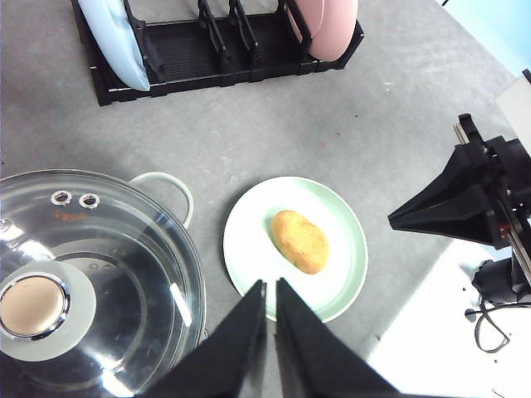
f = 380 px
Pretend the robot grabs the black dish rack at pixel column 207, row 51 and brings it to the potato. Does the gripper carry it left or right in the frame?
right

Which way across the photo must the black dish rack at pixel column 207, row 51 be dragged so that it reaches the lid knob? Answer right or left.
left

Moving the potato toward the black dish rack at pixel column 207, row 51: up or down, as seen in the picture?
up

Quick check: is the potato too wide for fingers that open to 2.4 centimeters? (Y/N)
Y

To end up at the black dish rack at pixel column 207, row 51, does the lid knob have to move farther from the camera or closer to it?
farther

